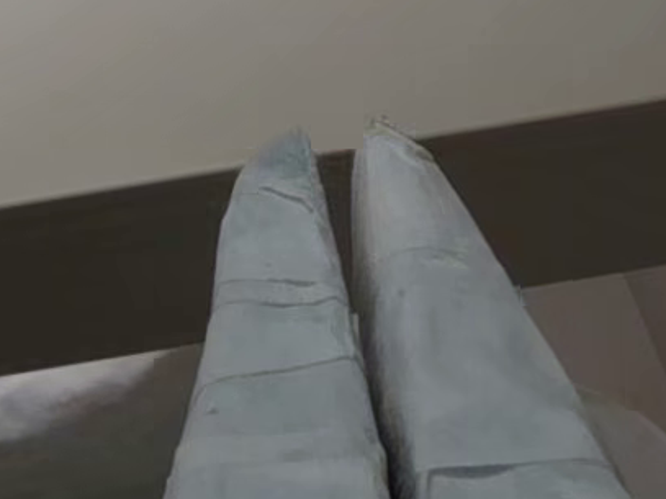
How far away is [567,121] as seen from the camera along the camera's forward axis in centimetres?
23.4

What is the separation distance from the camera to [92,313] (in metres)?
0.26

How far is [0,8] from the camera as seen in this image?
256mm

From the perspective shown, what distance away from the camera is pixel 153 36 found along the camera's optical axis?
0.25m

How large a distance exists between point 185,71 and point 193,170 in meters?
0.03

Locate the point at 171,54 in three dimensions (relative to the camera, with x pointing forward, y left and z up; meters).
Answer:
(0.245, 0.038, 0.046)

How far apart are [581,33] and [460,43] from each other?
28 millimetres

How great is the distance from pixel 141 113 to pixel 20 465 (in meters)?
0.43

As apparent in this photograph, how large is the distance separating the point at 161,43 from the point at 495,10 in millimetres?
80

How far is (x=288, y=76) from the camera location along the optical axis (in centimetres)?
24.1

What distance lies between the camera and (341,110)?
9.19 inches

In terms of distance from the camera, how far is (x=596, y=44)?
0.24 metres

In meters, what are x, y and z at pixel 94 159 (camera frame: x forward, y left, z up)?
(0.226, 0.052, 0.020)

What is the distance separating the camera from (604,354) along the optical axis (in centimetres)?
71.3

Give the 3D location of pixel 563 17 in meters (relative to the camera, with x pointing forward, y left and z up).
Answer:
(0.251, -0.054, 0.055)

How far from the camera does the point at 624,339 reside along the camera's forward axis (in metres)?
0.72
